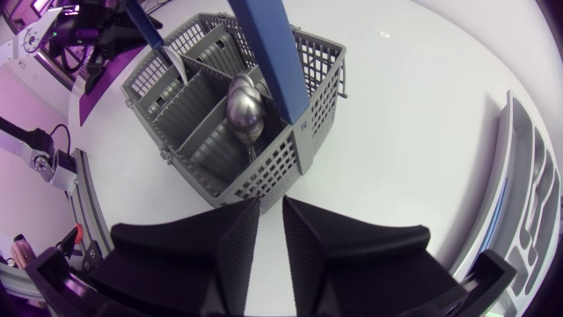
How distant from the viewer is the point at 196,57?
20.8 centimetres

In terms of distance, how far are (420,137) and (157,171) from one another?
378 mm

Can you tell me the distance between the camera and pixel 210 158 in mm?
168

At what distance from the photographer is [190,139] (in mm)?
148

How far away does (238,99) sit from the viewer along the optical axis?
136 millimetres

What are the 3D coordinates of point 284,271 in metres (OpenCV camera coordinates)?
(0.012, 0.133, 0.187)

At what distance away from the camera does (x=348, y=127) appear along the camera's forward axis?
23.8cm

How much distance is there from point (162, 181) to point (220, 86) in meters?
0.178

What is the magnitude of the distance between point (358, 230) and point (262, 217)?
17.8cm

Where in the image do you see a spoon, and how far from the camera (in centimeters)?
(244, 111), 13.7 centimeters

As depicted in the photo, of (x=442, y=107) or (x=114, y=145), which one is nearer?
(x=442, y=107)

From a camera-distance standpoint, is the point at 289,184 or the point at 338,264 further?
the point at 289,184

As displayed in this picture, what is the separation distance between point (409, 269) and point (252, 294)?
0.682ft

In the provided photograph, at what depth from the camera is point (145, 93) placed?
182 mm

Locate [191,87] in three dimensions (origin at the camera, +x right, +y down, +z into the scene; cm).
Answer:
(-8.0, -5.9, 17.6)

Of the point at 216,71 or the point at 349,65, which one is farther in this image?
the point at 349,65

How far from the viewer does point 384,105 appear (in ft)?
0.783

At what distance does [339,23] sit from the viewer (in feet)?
1.069

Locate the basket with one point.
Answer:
[202,114]
